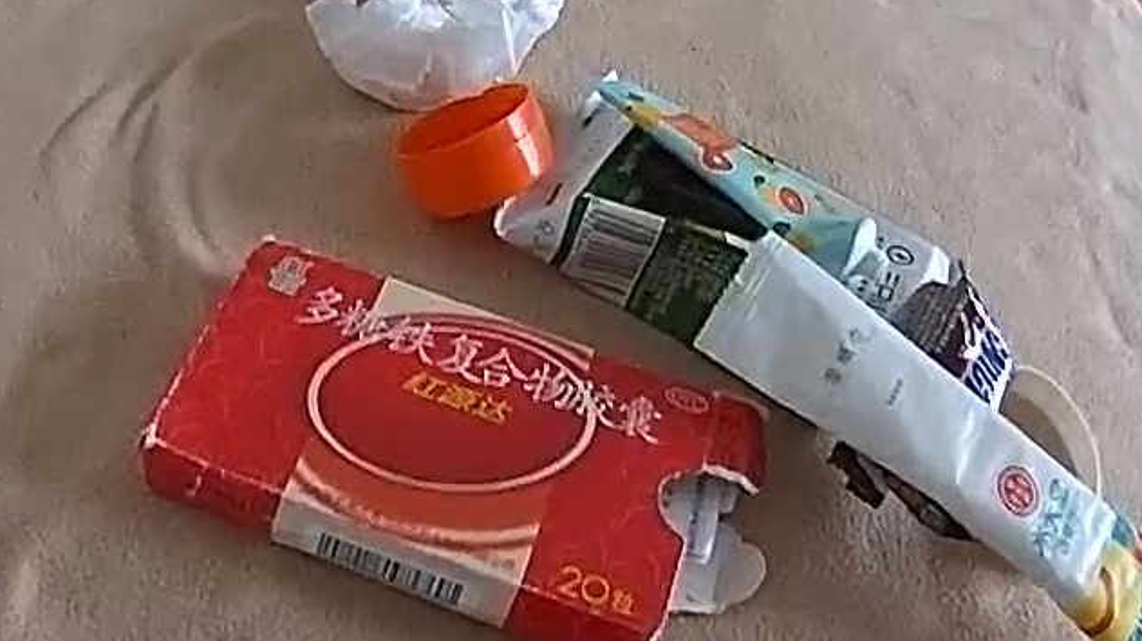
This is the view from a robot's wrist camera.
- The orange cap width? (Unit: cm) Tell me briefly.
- It measures about 4.7 cm.
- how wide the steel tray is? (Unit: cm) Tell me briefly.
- I don't see a steel tray.
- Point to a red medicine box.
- (452, 484)
